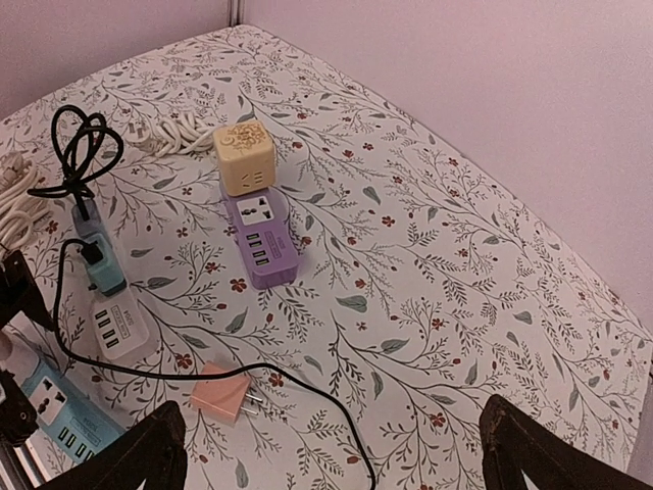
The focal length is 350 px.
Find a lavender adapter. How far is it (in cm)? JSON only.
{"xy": [257, 213], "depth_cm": 36.5}
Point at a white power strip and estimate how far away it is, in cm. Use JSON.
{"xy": [126, 341], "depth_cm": 26.1}
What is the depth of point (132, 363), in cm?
27.5
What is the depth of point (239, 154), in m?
0.326
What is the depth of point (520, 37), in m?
0.373
